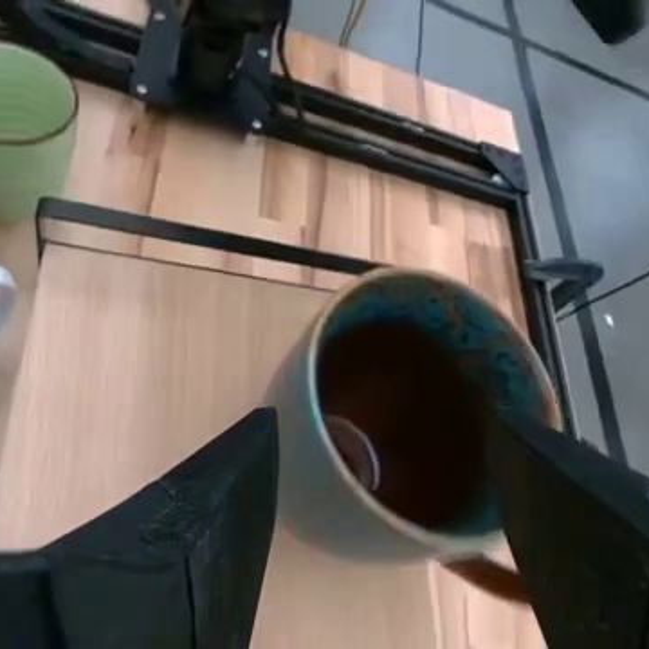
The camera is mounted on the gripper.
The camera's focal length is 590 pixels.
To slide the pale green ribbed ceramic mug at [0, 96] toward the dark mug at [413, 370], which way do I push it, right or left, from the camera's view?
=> right
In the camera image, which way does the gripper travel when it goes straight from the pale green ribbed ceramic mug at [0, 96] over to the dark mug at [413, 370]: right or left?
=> right
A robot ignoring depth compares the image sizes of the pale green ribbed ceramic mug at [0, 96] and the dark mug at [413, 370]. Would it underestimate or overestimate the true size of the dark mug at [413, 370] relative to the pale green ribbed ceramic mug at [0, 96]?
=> overestimate
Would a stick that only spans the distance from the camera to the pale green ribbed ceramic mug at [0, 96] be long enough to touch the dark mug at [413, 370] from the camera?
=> yes
